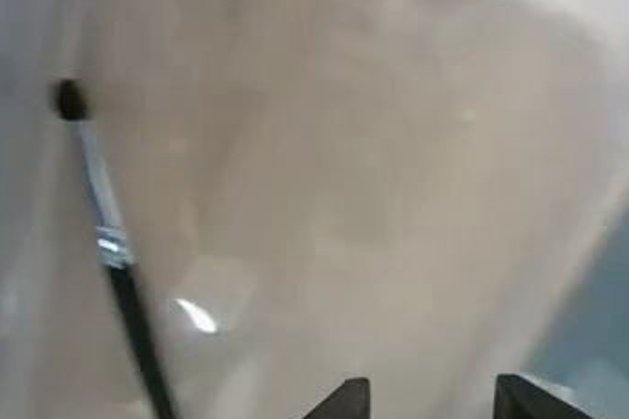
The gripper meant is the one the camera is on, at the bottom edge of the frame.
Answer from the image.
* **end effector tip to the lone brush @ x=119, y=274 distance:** 79 mm
